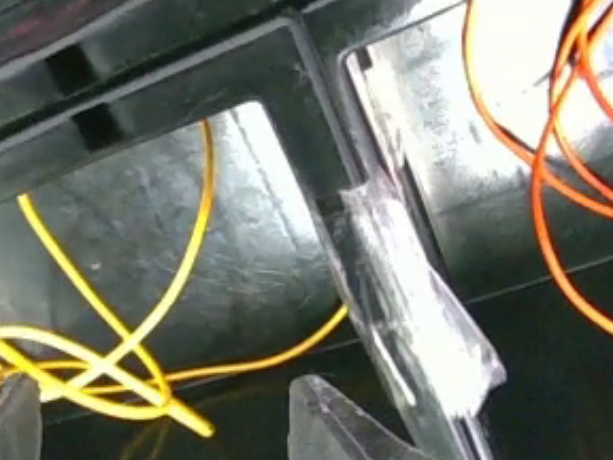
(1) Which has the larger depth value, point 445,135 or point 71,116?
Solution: Point 445,135 is deeper.
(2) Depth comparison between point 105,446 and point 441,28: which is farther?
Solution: The more distant is point 105,446.
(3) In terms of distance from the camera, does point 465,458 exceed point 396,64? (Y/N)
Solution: N
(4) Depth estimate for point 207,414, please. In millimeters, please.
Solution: 230mm or so.
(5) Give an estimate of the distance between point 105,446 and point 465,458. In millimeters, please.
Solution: Approximately 116mm.
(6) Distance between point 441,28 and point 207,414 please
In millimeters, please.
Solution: Roughly 116mm in a straight line.
